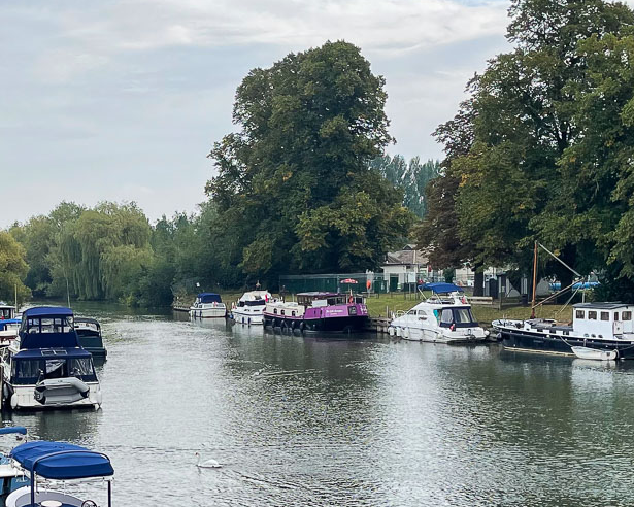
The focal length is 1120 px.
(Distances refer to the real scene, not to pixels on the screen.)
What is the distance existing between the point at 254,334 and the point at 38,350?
35.2 meters

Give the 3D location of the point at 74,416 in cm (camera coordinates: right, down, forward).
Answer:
(-885, 597, 3997)

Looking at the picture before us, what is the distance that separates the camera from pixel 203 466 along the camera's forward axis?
88.1 feet

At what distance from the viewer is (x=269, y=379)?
50.4m

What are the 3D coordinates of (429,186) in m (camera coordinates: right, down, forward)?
(7.70, -4.61, 82.58)

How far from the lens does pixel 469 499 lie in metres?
26.2

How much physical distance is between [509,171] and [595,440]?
37.7 meters

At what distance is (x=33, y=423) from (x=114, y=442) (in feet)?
20.4

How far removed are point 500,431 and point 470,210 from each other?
122ft

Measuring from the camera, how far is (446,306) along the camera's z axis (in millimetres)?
68689

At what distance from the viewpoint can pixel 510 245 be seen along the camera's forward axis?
237ft

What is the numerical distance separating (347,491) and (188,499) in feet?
12.9

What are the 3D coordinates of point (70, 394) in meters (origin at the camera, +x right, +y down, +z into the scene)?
(-9.24, 5.27, 41.07)

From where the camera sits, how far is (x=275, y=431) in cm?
3590

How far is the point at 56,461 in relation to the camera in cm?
2124

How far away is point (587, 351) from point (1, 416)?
96.6 feet

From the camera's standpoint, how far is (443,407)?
41.1m

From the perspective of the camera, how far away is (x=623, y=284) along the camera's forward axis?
226 feet
